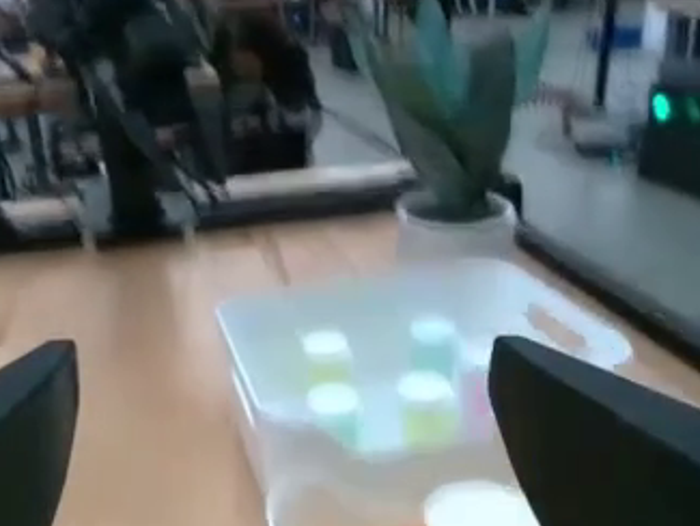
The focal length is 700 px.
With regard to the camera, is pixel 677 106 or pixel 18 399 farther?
pixel 677 106

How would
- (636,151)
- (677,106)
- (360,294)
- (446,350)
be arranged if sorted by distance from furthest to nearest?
1. (636,151)
2. (677,106)
3. (360,294)
4. (446,350)

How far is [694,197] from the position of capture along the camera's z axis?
359.3 cm

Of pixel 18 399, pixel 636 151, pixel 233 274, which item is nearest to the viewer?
pixel 18 399

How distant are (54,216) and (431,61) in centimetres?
44.6

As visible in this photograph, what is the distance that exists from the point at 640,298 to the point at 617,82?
4.22m

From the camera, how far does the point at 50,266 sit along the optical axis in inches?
26.23

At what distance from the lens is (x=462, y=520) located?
0.27 metres

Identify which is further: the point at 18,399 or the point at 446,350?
the point at 446,350

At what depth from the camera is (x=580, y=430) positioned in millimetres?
92

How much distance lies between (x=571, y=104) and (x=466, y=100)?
163.75 inches

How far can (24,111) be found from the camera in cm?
178.9

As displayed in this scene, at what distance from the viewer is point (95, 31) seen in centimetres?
54.0

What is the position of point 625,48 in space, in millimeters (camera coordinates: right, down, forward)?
(1622, -1292, 4494)

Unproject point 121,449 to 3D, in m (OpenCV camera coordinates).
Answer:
(-0.138, 0.113, 0.407)

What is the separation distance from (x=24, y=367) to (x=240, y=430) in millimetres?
357

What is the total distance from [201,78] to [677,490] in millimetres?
521

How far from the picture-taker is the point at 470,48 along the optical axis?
52.0cm

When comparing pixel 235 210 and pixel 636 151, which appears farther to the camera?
pixel 636 151

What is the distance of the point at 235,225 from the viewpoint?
77.5cm

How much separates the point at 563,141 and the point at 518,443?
4479 mm

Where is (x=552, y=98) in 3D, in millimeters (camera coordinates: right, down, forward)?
(1213, -1017, 4541)

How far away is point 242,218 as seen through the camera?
77.5cm
